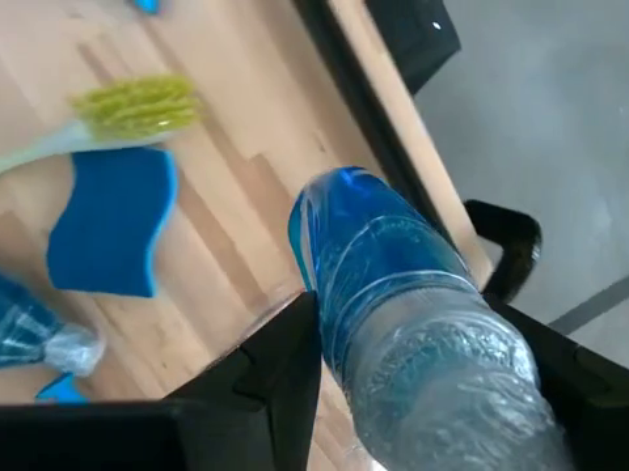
What's the camera depth reading for the point at (x=117, y=296) in inches? Answer in a sentence.
Answer: The distance from the camera to the point at (x=117, y=296) is 12.8 in.
Of the point at (x=438, y=127) and the point at (x=364, y=274), which one is farther from the camera? Answer in a sentence.
Answer: Between the point at (x=364, y=274) and the point at (x=438, y=127), the more distant from the lens is the point at (x=438, y=127).
Estimate the distance between the camera and the point at (x=421, y=135). (in inches) Tell me briefly.
Answer: The depth of the point at (x=421, y=135) is 12.0 in.
How far is it from the point at (x=364, y=274) over to the point at (x=214, y=141) in inches? Answer in a sentence.
Answer: The point at (x=214, y=141) lies at a distance from the point at (x=364, y=274) of about 9.6 in.
The point at (x=438, y=127) from the point at (x=372, y=374), distance in inches? Answer in a sentence.
Answer: distance from the point at (x=438, y=127) to the point at (x=372, y=374) is roughly 44.0 in
